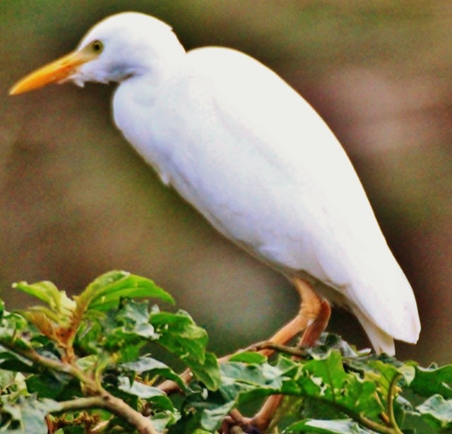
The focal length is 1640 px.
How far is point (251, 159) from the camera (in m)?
2.02
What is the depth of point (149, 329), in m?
1.32
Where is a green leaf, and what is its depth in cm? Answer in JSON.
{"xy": [338, 387], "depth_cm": 136.3}
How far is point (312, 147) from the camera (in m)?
2.00
